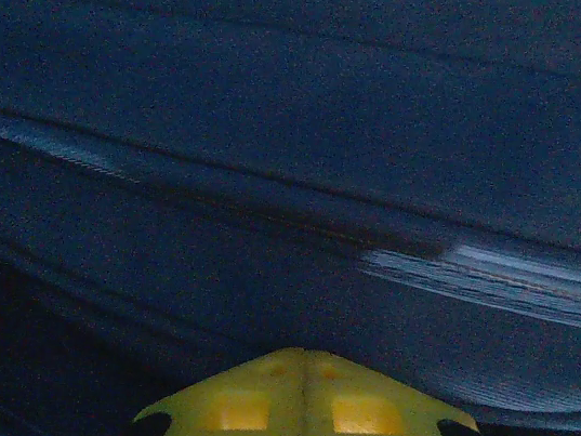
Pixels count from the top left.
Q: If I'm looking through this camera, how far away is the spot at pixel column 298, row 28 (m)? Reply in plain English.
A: Around 0.085 metres.
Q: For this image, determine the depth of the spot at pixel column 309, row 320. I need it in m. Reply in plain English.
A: The spot at pixel column 309, row 320 sits about 0.089 metres away.
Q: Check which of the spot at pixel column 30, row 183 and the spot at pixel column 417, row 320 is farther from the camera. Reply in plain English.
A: The spot at pixel column 30, row 183 is deeper.
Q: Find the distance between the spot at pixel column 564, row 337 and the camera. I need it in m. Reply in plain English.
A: I'd estimate 0.078 metres.
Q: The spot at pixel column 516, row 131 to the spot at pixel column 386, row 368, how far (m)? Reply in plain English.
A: Somewhere around 0.053 metres.
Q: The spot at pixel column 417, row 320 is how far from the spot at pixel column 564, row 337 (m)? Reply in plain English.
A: Roughly 0.027 metres in a straight line.
